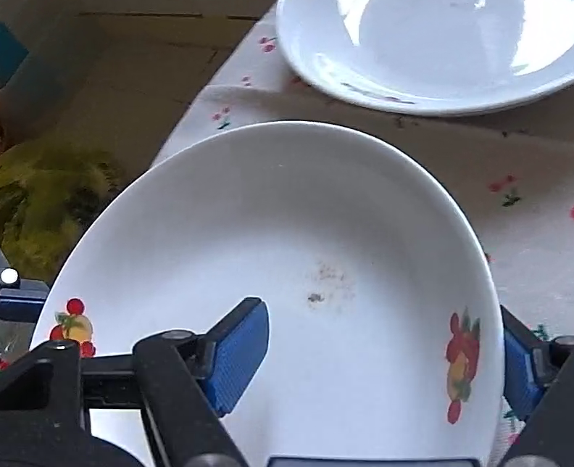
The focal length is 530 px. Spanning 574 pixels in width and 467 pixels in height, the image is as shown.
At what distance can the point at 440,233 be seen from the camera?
0.467 feet

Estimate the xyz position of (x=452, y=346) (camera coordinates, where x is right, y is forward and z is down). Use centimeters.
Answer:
(4.2, 13.3, 3.0)

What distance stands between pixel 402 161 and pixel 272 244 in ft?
0.19

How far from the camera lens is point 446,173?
7.97 inches

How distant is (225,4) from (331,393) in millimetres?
1087

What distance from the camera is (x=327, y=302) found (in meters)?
0.17

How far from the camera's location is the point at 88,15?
57.24 inches

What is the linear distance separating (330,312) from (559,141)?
10.8 centimetres

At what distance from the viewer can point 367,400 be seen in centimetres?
14.8

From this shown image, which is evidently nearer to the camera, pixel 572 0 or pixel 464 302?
pixel 464 302

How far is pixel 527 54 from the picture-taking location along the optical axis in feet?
0.69

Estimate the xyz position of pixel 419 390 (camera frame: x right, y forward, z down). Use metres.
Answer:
(0.035, 0.138, 0.043)

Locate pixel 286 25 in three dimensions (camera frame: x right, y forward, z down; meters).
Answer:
(-0.002, 0.238, -0.096)

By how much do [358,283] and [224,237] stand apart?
0.186 ft

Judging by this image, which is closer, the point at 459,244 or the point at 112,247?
the point at 459,244

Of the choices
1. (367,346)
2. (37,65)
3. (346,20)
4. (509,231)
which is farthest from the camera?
(37,65)

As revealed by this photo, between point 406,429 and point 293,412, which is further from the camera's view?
point 293,412

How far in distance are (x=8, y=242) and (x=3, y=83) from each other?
0.56 metres

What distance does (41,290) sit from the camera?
21.2 centimetres

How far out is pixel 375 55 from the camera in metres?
0.25

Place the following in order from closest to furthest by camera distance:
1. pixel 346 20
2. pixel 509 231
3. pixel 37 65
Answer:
1. pixel 509 231
2. pixel 346 20
3. pixel 37 65

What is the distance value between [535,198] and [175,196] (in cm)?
13.4

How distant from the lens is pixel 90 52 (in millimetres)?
1499
